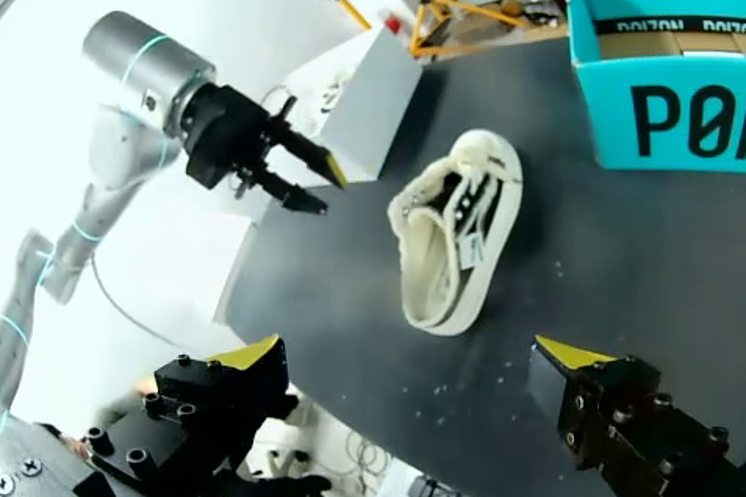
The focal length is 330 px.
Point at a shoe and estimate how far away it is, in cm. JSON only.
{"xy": [459, 224], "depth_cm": 33.0}
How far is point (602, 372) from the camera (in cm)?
7.4
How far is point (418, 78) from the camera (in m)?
0.652
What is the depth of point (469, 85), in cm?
54.5
